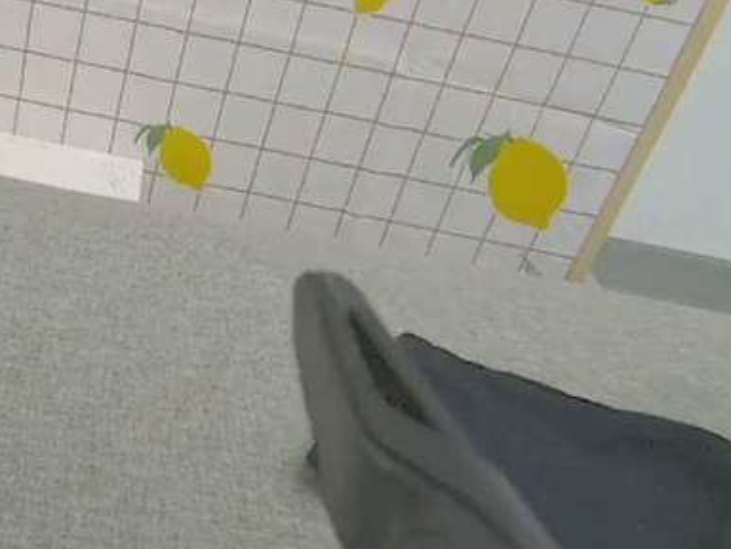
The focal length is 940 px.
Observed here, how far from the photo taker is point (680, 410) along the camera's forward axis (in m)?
0.402

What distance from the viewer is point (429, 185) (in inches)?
39.69

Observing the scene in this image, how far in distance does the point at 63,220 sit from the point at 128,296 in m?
0.062

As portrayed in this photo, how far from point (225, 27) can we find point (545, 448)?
0.638 m

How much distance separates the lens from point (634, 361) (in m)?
0.430

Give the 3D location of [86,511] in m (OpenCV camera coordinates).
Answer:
(-0.075, 0.066, 0.253)

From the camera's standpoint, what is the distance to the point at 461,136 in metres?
0.982

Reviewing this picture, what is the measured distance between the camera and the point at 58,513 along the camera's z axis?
9.80 inches

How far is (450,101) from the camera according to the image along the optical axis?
0.961m

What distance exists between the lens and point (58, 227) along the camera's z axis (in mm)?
380

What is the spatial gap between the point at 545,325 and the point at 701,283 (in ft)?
3.262

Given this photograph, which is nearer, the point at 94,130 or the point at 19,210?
the point at 19,210

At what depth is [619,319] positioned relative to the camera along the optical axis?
0.467 m

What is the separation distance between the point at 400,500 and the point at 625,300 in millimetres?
399

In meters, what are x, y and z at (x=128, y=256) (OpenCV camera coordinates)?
(-0.094, -0.008, 0.376)

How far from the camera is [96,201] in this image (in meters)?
0.412

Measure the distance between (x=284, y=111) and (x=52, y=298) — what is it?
2.058ft

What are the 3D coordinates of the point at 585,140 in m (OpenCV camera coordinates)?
(0.202, -0.132, 1.005)

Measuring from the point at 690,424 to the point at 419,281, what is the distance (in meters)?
0.114
